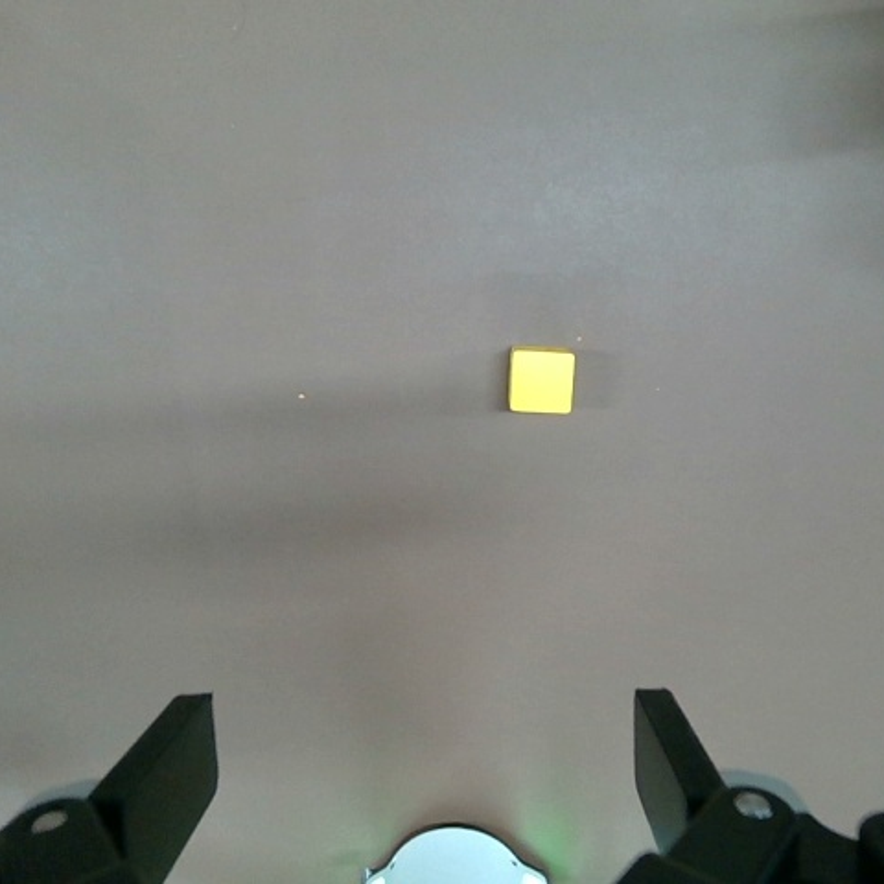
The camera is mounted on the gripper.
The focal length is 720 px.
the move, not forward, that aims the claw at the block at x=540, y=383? Right 0.070 m, up 0.060 m.
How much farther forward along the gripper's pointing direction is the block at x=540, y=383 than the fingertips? 0.425 m.
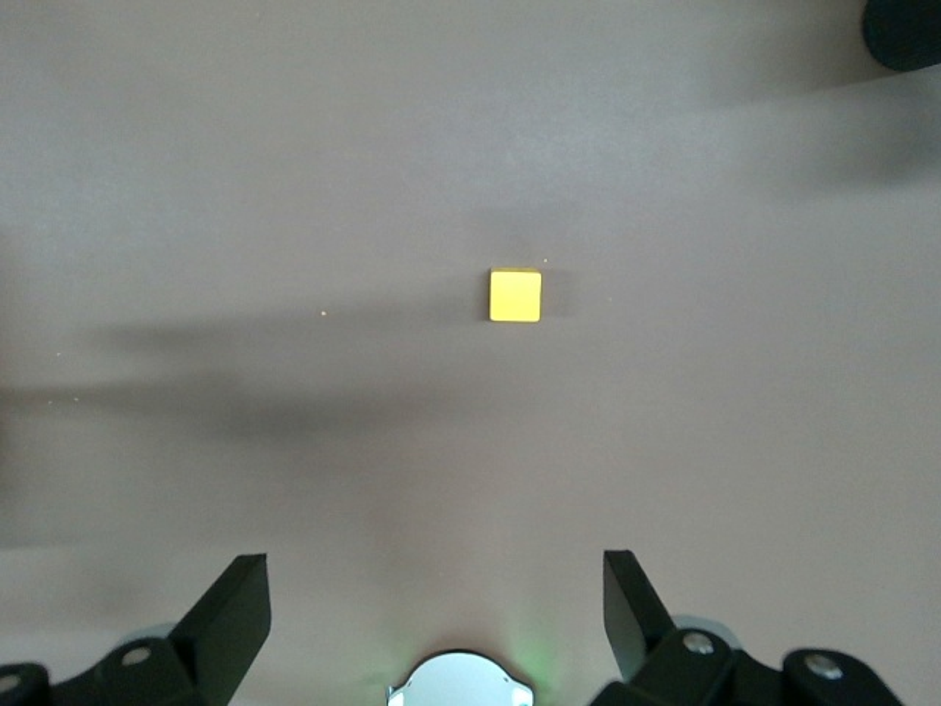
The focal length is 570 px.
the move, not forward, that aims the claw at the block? Right 0.055 m, up 0.072 m.
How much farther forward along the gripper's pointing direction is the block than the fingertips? 0.419 m.
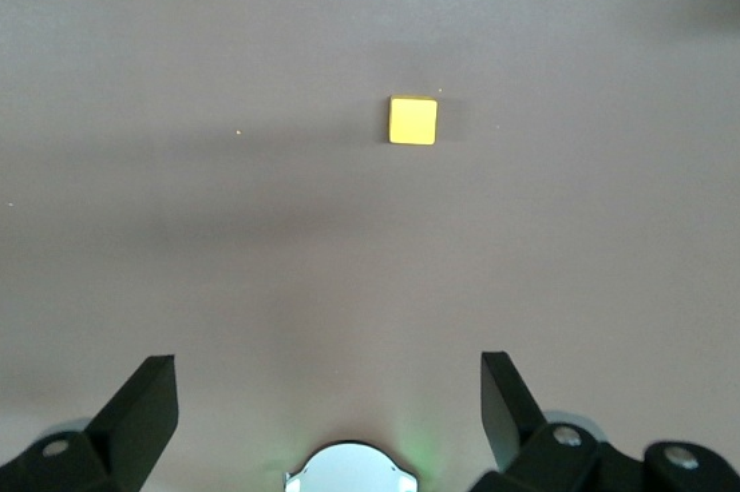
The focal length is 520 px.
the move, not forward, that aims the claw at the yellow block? Right 0.072 m, up 0.072 m.
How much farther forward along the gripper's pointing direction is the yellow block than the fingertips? 0.425 m.
